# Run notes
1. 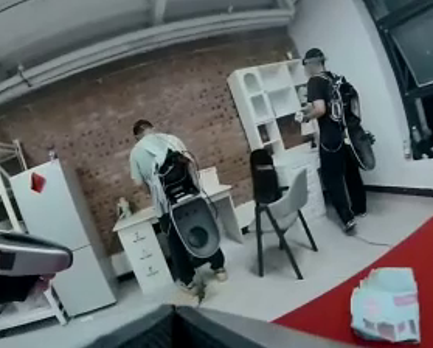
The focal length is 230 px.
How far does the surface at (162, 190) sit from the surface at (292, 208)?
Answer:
~3.2 ft
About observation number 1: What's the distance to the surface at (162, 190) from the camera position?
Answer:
~5.6 ft
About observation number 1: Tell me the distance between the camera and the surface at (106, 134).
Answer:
~8.0 ft
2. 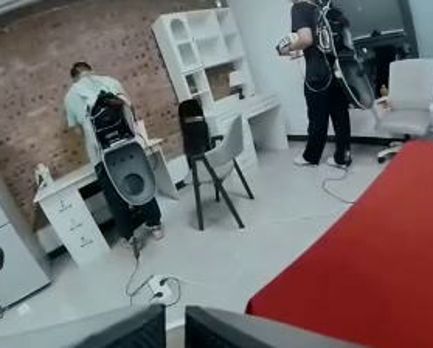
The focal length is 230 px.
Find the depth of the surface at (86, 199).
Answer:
~6.9 ft
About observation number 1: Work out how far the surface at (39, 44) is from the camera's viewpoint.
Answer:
~6.4 ft
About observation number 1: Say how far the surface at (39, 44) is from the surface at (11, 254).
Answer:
~9.5 ft
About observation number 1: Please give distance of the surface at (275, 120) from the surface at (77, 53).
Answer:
~7.5 ft
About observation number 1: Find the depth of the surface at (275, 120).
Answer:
~9.1 ft
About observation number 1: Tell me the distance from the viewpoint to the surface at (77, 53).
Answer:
~6.4 ft
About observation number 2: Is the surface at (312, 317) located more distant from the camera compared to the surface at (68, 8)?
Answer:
no
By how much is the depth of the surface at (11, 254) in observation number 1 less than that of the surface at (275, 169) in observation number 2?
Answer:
7.8 ft
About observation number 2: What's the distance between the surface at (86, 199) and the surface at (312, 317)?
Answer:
~7.7 ft
